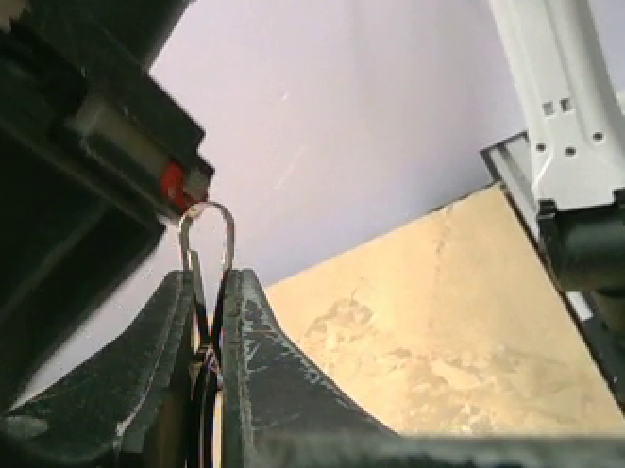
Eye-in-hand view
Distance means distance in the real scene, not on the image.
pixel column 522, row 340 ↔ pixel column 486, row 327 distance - 4 cm.
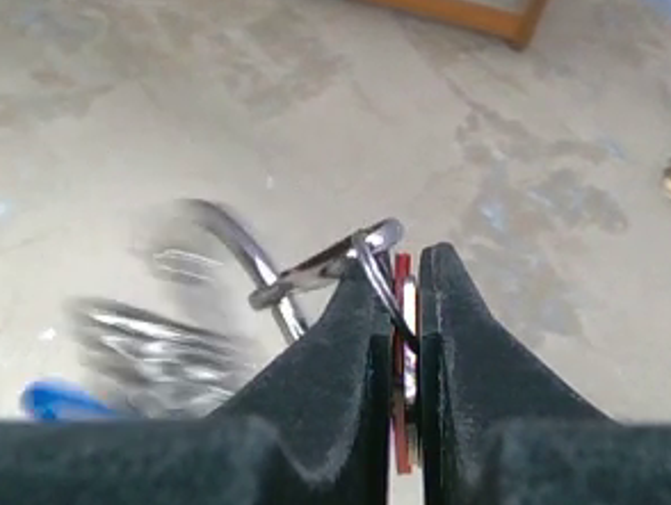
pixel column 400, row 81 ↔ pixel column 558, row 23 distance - 14 cm.
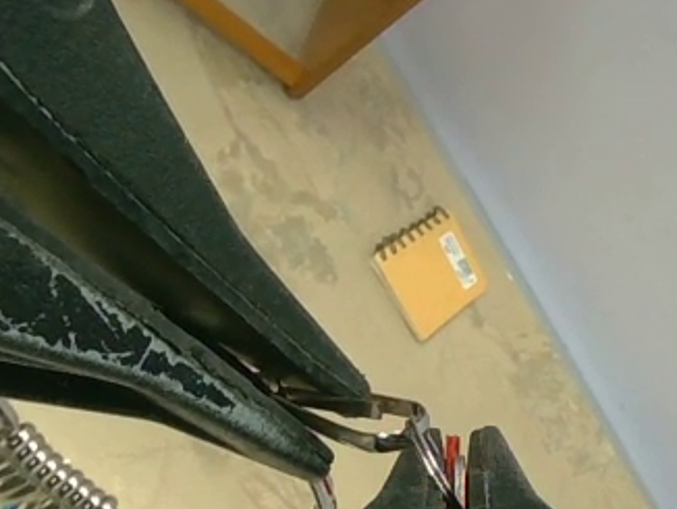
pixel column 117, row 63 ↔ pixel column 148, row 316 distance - 3 cm.
